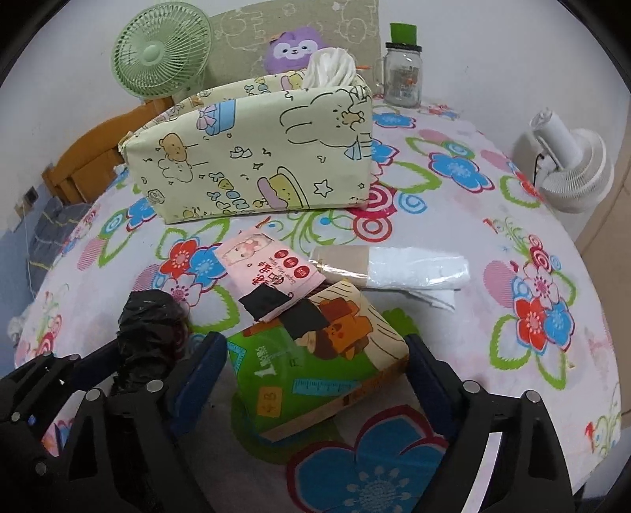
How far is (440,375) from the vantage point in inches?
2.92

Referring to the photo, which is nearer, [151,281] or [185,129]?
[185,129]

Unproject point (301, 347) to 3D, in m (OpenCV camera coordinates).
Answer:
(-0.005, 0.033, 0.099)

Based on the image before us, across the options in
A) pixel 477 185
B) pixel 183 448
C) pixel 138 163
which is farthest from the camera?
pixel 477 185

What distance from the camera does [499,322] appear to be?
117 mm

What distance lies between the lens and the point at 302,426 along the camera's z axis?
9.0 cm

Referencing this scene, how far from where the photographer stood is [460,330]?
0.120 meters

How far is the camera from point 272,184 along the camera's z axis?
6.61 inches

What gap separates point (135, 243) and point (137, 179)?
78 mm

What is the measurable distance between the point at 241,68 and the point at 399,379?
2.237 feet

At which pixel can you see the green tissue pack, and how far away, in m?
(316, 375), 0.090 m

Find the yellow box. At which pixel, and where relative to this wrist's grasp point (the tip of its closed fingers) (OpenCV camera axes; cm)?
[252,158], offset (-4.2, -11.3, 2.0)

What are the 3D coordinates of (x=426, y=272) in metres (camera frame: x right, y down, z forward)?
(0.065, 0.001, 0.130)

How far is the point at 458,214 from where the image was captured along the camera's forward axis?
6.94 inches

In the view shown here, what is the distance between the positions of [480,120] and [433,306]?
667 millimetres

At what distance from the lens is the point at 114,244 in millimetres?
210

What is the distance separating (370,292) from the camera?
14.2 cm

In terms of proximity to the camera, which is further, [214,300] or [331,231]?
[331,231]

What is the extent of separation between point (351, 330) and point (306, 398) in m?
0.034
